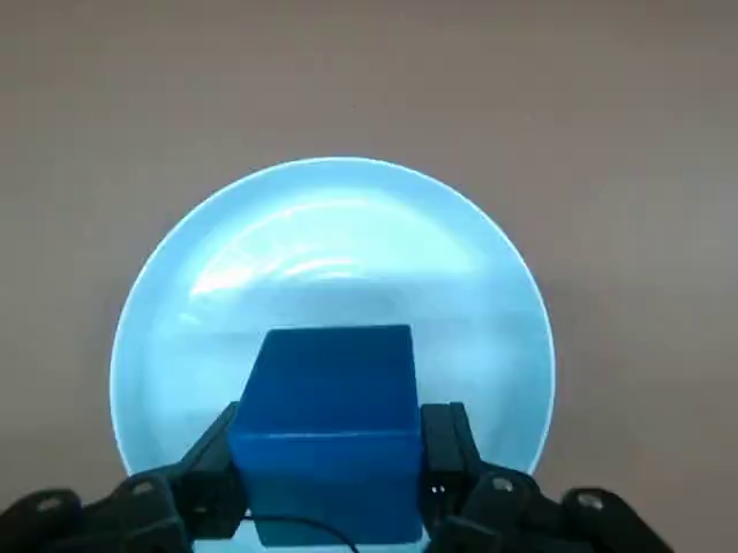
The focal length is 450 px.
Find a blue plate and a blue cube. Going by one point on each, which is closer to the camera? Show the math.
Blue plate: at (333, 230), depth: about 20.5 cm
Blue cube: at (329, 415), depth: about 11.5 cm
Compare the depths: 11.5 < 20.5
Closer: blue cube
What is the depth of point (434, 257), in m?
0.211
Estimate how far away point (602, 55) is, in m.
0.230
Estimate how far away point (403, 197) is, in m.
0.203
